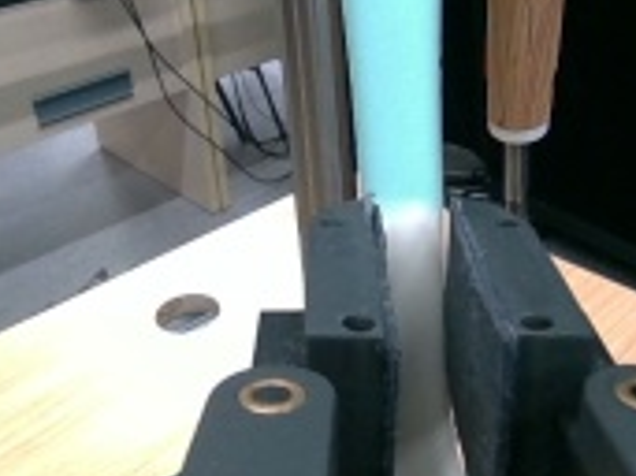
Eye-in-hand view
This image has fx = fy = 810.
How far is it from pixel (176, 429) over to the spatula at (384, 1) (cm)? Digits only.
43.8
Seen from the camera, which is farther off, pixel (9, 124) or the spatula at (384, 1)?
pixel (9, 124)
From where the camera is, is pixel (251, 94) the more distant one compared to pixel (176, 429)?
yes
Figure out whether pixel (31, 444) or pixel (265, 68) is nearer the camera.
pixel (31, 444)
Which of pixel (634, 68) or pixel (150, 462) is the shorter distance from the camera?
pixel (150, 462)
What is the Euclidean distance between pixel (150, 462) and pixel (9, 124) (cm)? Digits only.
117.2
